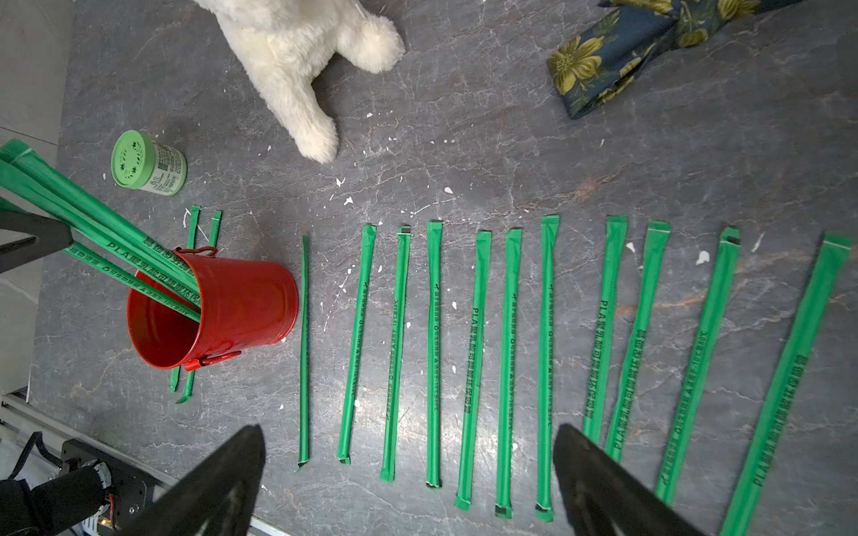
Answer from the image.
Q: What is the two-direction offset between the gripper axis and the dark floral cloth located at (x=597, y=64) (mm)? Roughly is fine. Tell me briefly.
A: Move the gripper 144 millimetres to the right and 117 millimetres up.
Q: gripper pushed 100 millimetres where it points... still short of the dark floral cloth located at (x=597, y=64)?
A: Yes.
